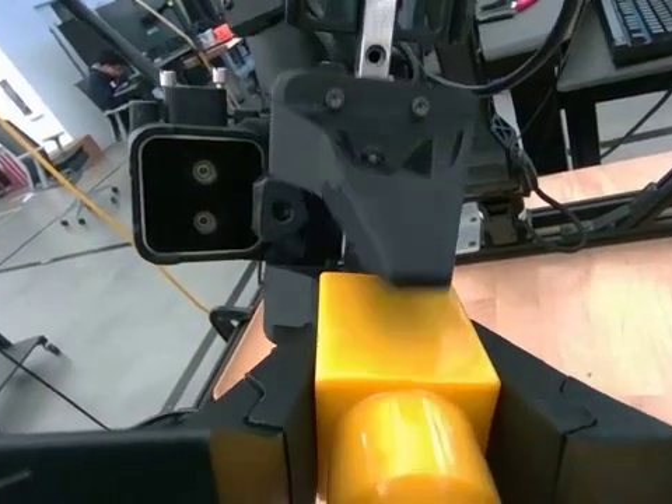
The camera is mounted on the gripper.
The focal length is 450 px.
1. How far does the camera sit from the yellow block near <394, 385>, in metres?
0.072 metres
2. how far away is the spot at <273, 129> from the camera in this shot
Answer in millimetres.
126 millimetres
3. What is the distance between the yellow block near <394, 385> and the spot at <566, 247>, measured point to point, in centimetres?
53.7 centimetres
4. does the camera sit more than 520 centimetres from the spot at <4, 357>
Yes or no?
No
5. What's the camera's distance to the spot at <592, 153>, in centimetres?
81.3 centimetres
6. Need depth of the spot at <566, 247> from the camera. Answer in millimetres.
537 millimetres
